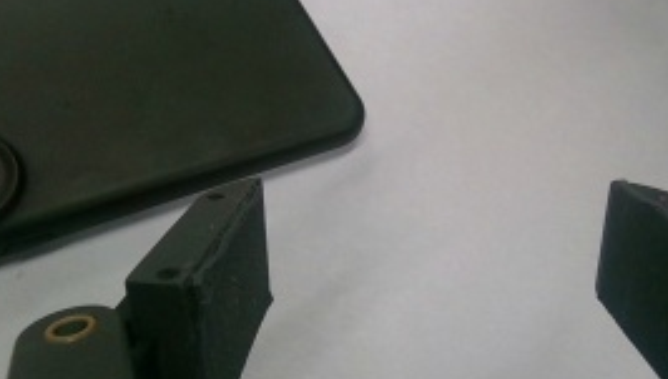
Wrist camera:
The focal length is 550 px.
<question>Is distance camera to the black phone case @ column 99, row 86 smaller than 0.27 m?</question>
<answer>Yes.</answer>
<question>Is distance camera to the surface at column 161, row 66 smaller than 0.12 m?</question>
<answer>No.</answer>
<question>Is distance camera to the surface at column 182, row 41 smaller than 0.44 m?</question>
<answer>Yes.</answer>
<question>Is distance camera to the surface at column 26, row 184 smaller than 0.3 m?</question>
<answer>Yes.</answer>
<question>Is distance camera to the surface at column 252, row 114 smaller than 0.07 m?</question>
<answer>No.</answer>
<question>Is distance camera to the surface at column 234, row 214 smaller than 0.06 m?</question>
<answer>No.</answer>
